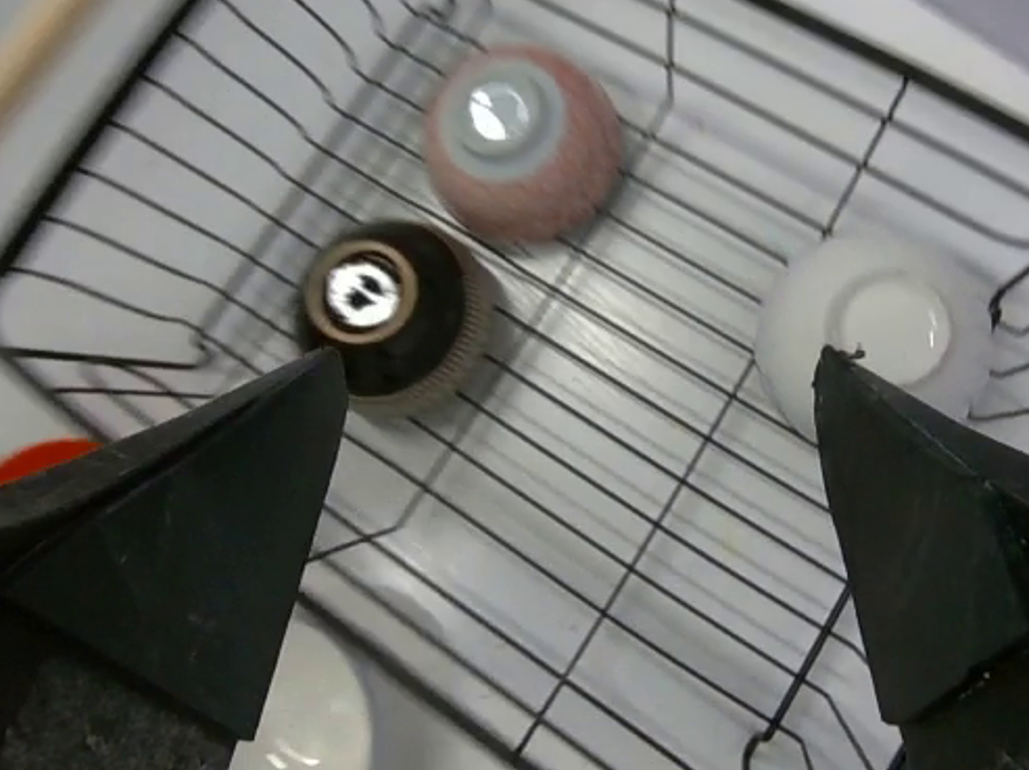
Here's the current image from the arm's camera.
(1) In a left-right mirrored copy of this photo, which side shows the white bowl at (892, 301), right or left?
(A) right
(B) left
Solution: B
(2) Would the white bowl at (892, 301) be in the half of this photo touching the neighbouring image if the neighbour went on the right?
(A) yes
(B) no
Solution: A
